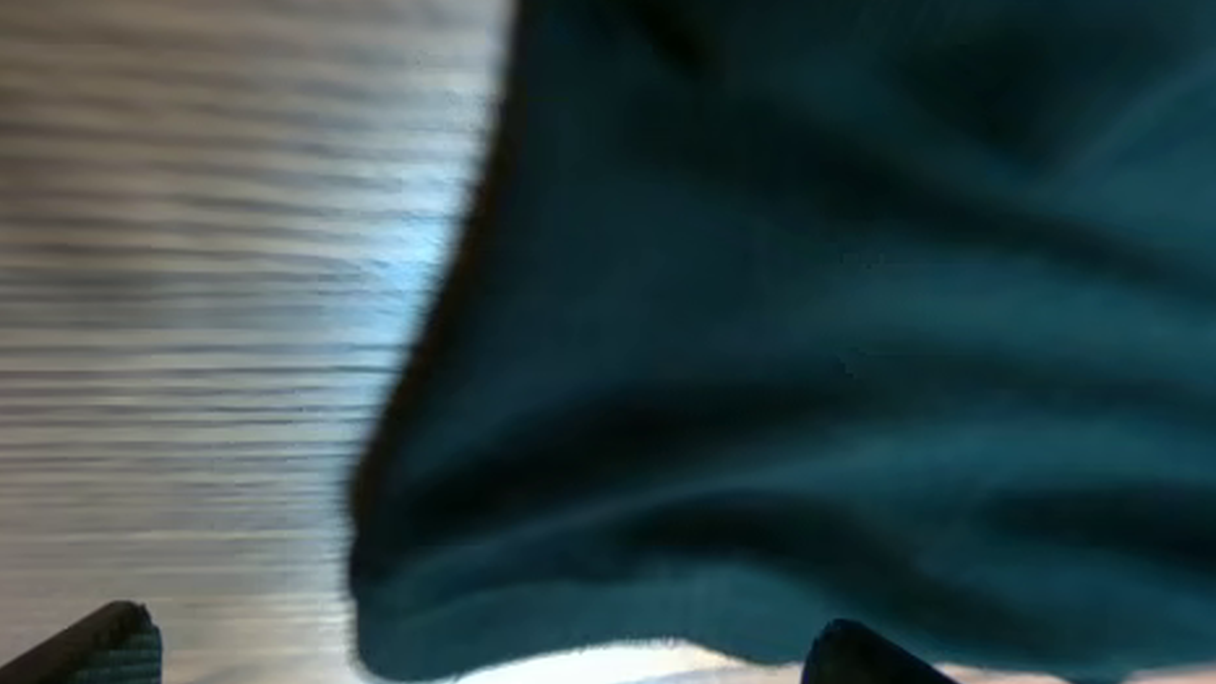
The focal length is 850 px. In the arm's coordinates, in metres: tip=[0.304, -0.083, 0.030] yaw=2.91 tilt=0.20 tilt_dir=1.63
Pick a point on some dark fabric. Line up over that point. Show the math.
Dark fabric: at (865, 364)
Spot straight below the gripper: (469, 417)
Error right in the picture ≈ 0.059 m
Error up in the picture ≈ 0.008 m
Picture right, in the arm's axes = (cos(yaw), sin(yaw)) = (cos(2.91), sin(2.91)) = (-0.973, 0.230)
Picture up, in the arm's axes = (-sin(yaw), cos(yaw)) = (-0.230, -0.973)
Move = error right · picture right + error up · picture up = 0.059 · (-0.973, 0.230) + 0.008 · (-0.230, -0.973) = (-0.059, 0.006) m
Goal = tip + move = (0.304, -0.083) + (-0.059, 0.006) = (0.245, -0.077) m
Distance to move = √((-0.059)² + 0.006²) = 0.059 m
Lined up before the move (within 0.02 m)? 0.059 ≥ 0.02, so no
